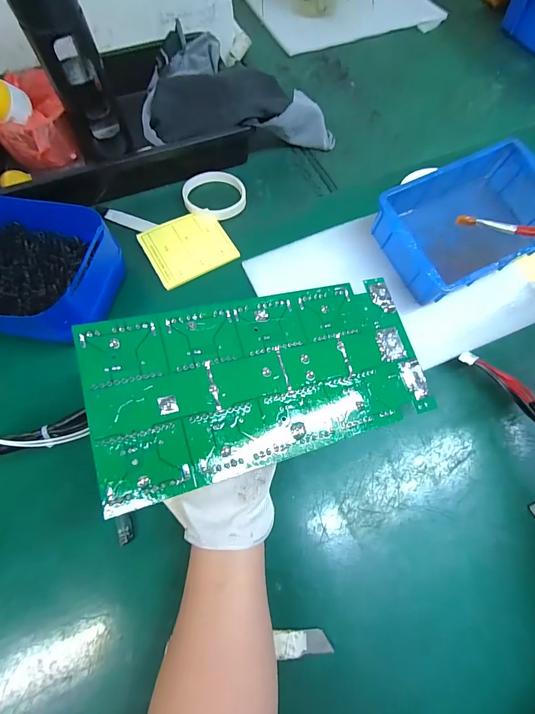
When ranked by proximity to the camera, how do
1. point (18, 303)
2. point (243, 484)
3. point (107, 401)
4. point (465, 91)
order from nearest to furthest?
point (107, 401) < point (243, 484) < point (18, 303) < point (465, 91)

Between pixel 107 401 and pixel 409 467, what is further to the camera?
pixel 409 467

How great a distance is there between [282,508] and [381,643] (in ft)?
0.441

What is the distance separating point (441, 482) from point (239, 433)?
0.733ft

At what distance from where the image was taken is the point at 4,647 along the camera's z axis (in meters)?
0.299

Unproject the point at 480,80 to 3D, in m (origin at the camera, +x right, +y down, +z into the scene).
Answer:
(0.380, -0.494, 0.614)

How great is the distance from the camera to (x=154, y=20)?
55.3cm

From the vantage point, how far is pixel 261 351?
291 millimetres

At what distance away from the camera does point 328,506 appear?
1.112 feet

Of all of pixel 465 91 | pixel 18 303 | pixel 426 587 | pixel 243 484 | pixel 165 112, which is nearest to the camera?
pixel 243 484

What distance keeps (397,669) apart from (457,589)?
0.278 feet

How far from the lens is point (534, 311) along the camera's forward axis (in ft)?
1.337

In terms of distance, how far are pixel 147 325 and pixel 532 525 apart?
399 mm

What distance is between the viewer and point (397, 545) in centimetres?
32.6

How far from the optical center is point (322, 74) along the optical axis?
616 mm

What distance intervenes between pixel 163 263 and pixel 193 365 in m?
0.228

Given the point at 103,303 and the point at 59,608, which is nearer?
the point at 59,608

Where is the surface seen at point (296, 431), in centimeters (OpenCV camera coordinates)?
(2.3, 6.0, 27.5)

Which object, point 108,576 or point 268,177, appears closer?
point 108,576

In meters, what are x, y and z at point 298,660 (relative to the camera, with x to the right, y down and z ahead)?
(0.026, 0.255, 0.289)

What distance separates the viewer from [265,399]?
27.8 cm

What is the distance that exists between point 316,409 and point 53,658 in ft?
1.019

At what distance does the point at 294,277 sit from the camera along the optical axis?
1.410 ft
